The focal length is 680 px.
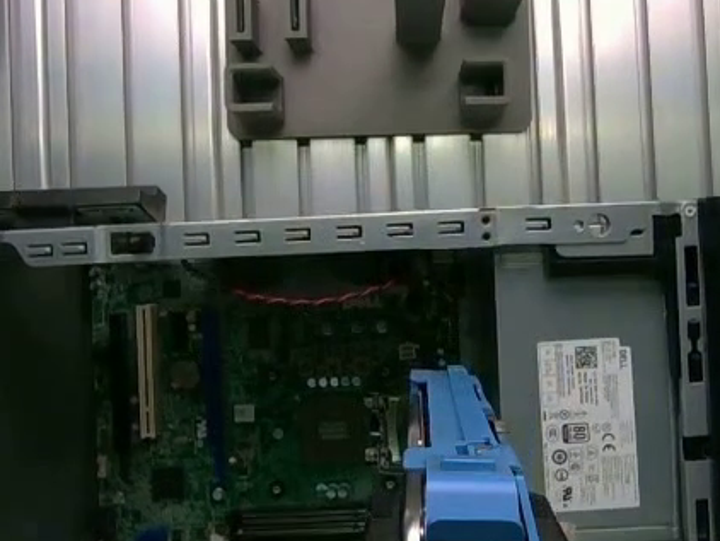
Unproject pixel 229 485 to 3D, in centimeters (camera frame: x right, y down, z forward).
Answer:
(-8.5, 14.1, 45.4)

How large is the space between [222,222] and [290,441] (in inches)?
8.05

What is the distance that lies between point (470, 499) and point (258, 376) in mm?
344

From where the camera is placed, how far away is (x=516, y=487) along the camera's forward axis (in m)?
0.124

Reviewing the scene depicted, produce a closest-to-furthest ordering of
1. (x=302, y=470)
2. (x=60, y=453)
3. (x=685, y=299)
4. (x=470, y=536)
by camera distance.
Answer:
(x=470, y=536) → (x=685, y=299) → (x=60, y=453) → (x=302, y=470)

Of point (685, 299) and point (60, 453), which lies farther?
point (60, 453)

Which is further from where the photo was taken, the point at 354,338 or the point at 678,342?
the point at 354,338

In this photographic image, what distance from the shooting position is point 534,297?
0.987 feet

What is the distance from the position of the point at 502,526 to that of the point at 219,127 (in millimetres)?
407

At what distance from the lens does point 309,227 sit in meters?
0.293

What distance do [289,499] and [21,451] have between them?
16.7cm

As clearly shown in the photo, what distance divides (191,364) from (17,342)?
4.59 inches

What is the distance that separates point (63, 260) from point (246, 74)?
0.188 meters

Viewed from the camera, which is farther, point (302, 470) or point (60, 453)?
point (302, 470)

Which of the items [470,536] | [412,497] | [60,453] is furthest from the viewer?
[60,453]

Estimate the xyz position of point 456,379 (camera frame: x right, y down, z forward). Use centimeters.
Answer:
(3.4, 3.8, 23.3)

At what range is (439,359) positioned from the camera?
437 millimetres

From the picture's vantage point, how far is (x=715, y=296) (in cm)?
28.3

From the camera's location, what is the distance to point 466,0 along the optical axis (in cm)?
42.3

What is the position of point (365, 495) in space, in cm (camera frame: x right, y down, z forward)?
(0.4, 14.8, 44.6)

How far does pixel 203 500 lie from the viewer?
0.456m

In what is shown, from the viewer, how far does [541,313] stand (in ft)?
0.986

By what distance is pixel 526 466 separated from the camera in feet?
0.986
